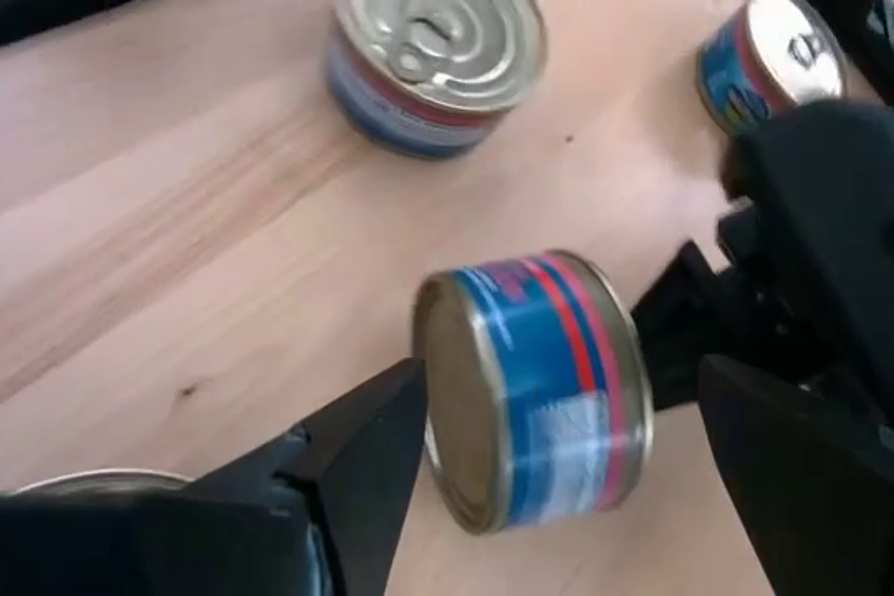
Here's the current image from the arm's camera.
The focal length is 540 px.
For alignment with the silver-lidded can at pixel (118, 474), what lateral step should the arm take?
From here, 12.4 centimetres left.
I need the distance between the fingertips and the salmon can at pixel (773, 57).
The gap is 28.7 centimetres.
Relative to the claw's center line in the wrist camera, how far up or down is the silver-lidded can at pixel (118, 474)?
The silver-lidded can at pixel (118, 474) is 4.9 centimetres down.
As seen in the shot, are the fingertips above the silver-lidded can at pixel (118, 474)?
Yes.
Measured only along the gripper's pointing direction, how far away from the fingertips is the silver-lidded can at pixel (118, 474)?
3.3 centimetres or so.
